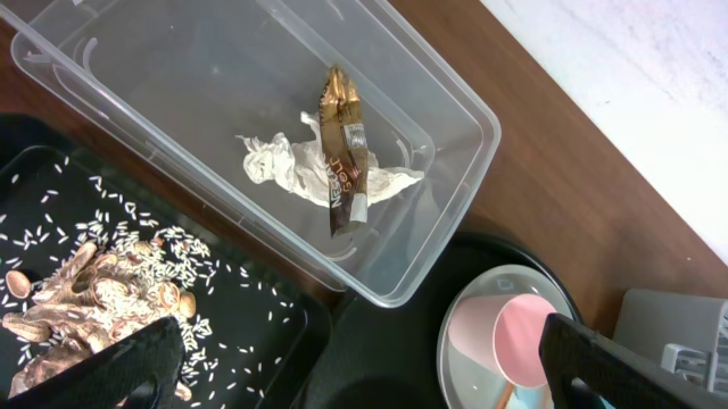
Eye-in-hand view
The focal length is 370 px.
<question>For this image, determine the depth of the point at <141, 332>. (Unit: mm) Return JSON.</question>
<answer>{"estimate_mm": 81}</answer>
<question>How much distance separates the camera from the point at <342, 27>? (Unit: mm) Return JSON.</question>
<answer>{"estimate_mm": 329}</answer>
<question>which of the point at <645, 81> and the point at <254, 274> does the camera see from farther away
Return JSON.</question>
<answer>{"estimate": "point at <645, 81>"}</answer>
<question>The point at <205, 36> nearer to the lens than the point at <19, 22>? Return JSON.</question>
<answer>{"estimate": false}</answer>
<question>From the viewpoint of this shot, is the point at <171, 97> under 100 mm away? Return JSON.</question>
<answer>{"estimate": false}</answer>
